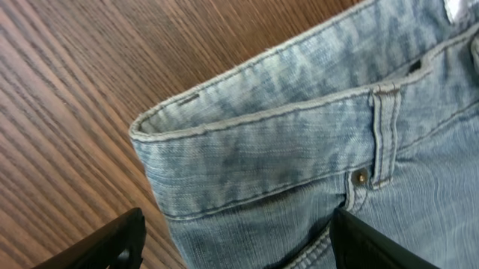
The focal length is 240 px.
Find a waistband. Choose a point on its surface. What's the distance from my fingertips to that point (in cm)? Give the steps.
Where the fingertips would meet: pixel (237, 221), depth ~ 9.5 cm
Waistband: pixel (265, 131), depth ~ 9.3 cm
Forward = object depth - fingertip depth = 9.3 - 9.5 = -0.2 cm
Right of the fingertips ~ 1.1 cm
Down from the fingertips ~ -3.5 cm
Straight-line distance = sqrt(forward**2 + right**2 + down**2) = sqrt((-0.2)**2 + 1.1**2 + (-3.5)**2) = 3.7 cm
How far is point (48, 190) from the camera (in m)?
0.125
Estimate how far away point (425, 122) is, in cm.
11.3
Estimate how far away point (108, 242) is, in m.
0.070
